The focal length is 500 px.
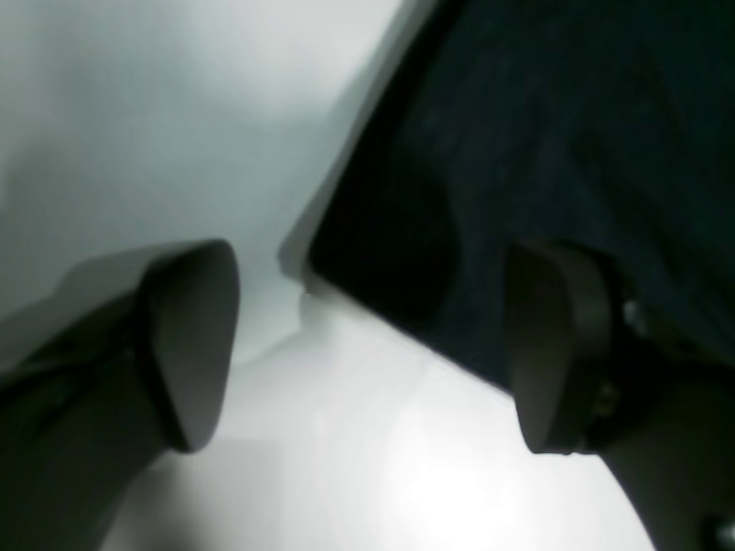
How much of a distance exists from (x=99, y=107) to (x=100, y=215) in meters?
0.025

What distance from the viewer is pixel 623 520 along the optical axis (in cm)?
15.3

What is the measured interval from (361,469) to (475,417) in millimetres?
35

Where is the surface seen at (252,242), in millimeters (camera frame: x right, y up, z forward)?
(-28, 8, 124)

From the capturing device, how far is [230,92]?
12.3 cm

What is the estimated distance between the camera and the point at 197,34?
12.0 cm

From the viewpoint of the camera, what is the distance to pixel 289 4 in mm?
126

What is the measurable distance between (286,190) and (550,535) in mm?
124

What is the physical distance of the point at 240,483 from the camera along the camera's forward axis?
12.1 cm

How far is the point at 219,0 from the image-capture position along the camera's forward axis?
0.121 m

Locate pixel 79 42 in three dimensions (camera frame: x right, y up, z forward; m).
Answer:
(-0.065, 0.053, 0.113)

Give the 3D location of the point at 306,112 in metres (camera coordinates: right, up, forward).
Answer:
(-0.016, 0.042, 0.129)

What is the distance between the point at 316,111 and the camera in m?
0.129

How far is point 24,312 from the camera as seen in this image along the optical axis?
0.361 feet

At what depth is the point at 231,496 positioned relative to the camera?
0.120 m

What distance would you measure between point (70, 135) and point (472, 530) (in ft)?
0.467

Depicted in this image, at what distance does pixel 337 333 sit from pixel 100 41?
0.088 m

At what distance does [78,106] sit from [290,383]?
0.265ft
